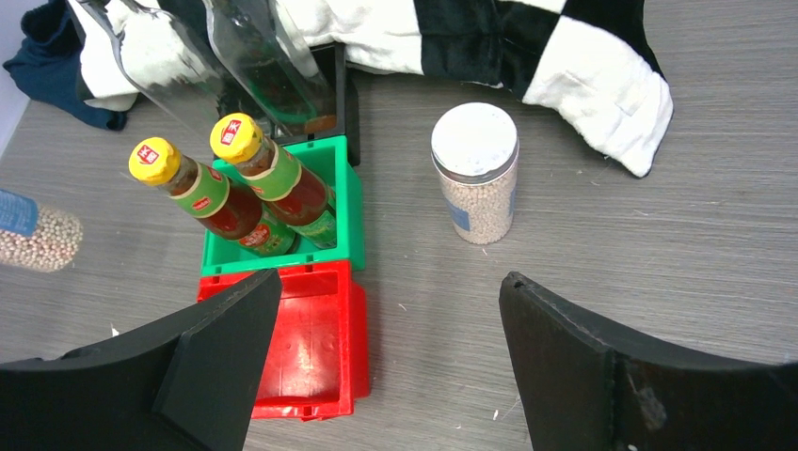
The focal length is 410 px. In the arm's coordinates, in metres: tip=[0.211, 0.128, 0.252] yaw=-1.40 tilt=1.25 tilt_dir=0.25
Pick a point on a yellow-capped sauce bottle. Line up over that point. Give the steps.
Yellow-capped sauce bottle: at (215, 197)
Going straight down, the gripper lands at: (454, 344)
Offset right in the image: about -0.163 m
Offset up in the image: about 0.100 m
Image right, in the arm's axes = (cos(yaw), sin(yaw)) = (cos(-1.40), sin(-1.40)) = (0.170, -0.985)
Image up, in the arm's axes = (-sin(yaw), cos(yaw)) = (0.985, 0.170)
Move = offset right * image right + offset up * image up = -0.163 * (0.170, -0.985) + 0.100 * (0.985, 0.170) = (0.071, 0.178) m
Goal = tip + move = (0.211, 0.128) + (0.071, 0.178) = (0.282, 0.306) m
Length of the move = sqrt(0.071^2 + 0.178^2) = 0.192 m
Lined up already (within 0.02 m)? 0.192 >= 0.02, so no
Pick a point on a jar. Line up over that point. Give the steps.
Jar: at (39, 229)
Going straight down, the gripper lands at: (454, 344)
Offset right in the image: about -0.329 m
Offset up in the image: about 0.087 m
Image right, in the arm's axes = (cos(yaw), sin(yaw)) = (cos(-1.40), sin(-1.40)) = (0.170, -0.985)
Image up, in the arm's axes = (-sin(yaw), cos(yaw)) = (0.985, 0.170)
Move = offset right * image right + offset up * image up = -0.329 * (0.170, -0.985) + 0.087 * (0.985, 0.170) = (0.030, 0.339) m
Goal = tip + move = (0.211, 0.128) + (0.030, 0.339) = (0.241, 0.467) m
Length of the move = sqrt(0.030^2 + 0.339^2) = 0.340 m
Lined up already (within 0.02 m)? 0.340 >= 0.02, so no
